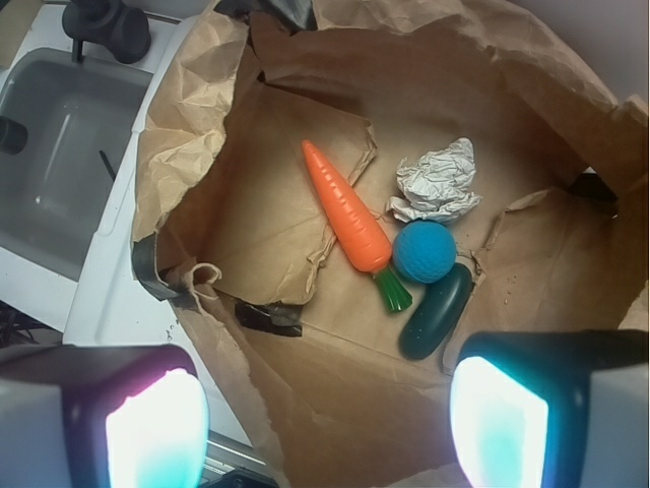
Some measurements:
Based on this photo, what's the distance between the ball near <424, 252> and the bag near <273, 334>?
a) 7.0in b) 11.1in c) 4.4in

c) 4.4in

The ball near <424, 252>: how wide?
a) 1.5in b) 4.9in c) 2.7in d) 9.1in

a) 1.5in

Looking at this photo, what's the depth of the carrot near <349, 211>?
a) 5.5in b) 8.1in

b) 8.1in

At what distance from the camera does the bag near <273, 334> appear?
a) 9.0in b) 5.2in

a) 9.0in

